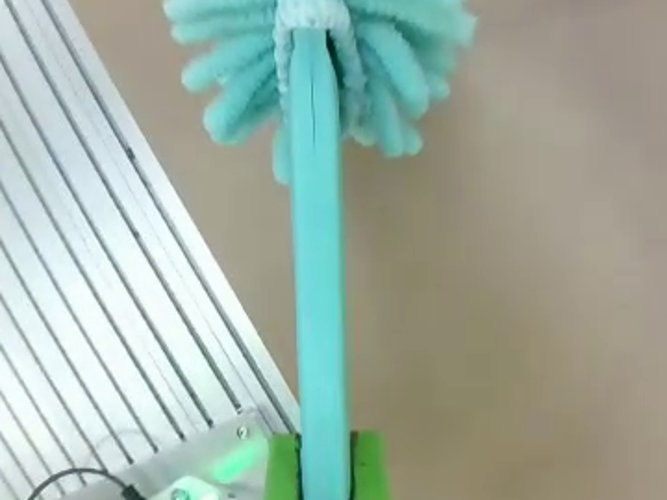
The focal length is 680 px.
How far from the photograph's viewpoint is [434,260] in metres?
0.331

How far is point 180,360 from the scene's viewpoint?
0.530m

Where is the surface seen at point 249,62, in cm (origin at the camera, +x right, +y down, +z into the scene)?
(-1.7, -3.9, 13.6)

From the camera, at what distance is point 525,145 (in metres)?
0.309

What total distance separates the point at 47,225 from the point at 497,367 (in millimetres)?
386

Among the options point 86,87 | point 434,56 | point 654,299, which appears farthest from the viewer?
point 86,87

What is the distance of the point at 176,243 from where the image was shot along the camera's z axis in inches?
20.18

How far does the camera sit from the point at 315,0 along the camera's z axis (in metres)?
0.121

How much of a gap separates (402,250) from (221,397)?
0.258 metres

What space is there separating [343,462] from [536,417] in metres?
0.239

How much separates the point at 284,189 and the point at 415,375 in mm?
116

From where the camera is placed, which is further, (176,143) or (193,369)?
(193,369)

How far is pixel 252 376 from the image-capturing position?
1.684 feet

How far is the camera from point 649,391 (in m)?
0.314

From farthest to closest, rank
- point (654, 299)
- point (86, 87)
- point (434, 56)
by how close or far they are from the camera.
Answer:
point (86, 87) > point (654, 299) > point (434, 56)

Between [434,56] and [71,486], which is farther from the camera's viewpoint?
[71,486]

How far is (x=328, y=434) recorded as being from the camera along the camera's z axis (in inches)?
4.79

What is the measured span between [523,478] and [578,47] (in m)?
0.221

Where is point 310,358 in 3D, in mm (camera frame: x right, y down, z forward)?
(-4, 20, 123)

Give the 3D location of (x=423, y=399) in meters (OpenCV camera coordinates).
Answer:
(0.048, 0.077, 0.346)

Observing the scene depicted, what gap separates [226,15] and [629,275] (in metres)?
0.247

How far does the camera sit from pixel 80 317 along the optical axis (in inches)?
21.41

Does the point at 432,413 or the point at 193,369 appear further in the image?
the point at 193,369
